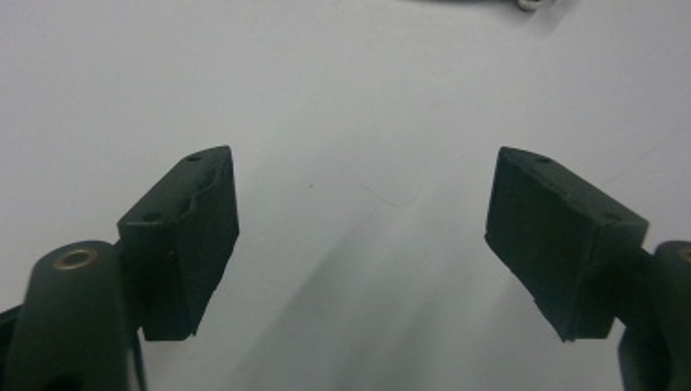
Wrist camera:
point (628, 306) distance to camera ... 7.3 cm.
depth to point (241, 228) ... 13.8 cm.
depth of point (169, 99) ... 17.1 cm.
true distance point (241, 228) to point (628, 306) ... 10.9 cm.
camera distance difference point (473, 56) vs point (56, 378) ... 13.3 cm.
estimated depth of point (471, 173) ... 15.0 cm.
